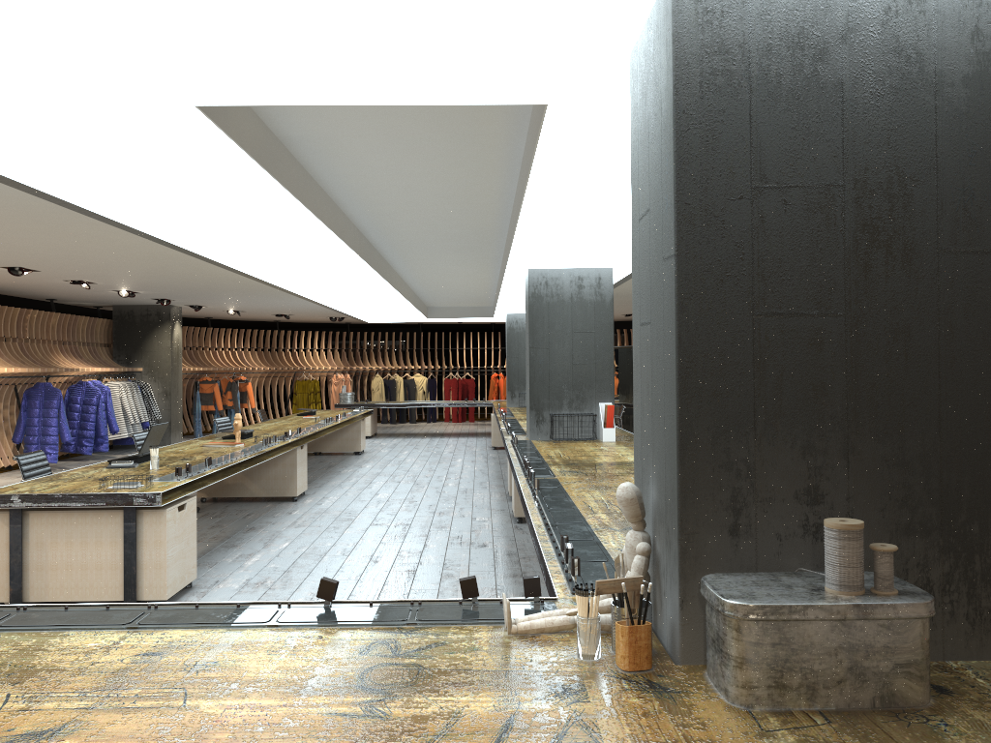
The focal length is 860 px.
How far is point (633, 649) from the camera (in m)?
2.132
